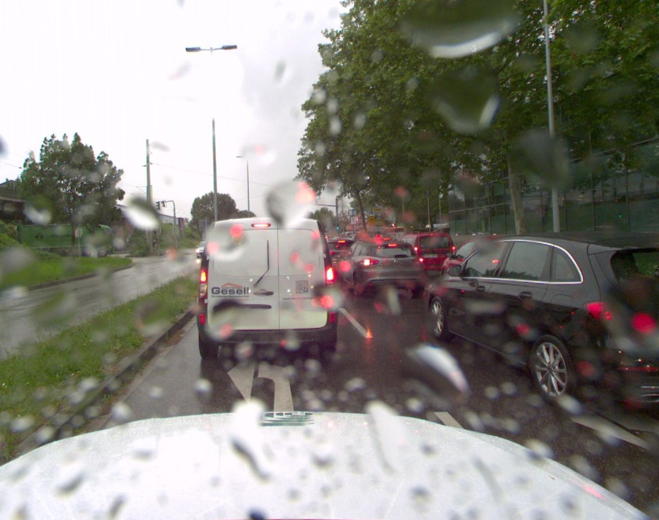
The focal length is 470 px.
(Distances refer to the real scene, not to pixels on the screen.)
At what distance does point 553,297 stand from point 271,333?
2.87 metres

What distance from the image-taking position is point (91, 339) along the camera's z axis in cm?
583

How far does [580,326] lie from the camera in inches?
160

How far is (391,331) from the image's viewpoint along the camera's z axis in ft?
38.4

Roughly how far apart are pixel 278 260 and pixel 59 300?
1061 centimetres

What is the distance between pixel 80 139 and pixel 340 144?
58.3ft

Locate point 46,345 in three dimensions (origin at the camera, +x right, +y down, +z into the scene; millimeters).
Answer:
(-3399, 1015, 5280)

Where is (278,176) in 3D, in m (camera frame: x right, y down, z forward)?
(-0.63, -0.99, 5.52)

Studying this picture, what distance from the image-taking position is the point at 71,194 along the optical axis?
3082cm

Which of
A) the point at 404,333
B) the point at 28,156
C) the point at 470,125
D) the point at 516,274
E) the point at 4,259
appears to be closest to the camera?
the point at 516,274

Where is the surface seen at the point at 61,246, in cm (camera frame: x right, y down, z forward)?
(-2911, -136, 4753)

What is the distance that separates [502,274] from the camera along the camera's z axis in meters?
5.59

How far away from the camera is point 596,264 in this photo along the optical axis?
13.9 feet

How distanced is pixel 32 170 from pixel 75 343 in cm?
2915

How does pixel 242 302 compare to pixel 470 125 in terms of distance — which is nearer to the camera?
pixel 242 302

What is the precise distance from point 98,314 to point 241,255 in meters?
6.25

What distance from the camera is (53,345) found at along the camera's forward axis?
17.2ft

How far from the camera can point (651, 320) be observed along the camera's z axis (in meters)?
4.04

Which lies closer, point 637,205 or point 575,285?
point 575,285

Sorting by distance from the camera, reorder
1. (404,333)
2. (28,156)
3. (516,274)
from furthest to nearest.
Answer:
1. (28,156)
2. (404,333)
3. (516,274)

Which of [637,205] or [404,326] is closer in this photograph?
[404,326]

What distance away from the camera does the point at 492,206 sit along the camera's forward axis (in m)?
42.2

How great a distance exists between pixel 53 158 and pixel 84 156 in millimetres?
1912
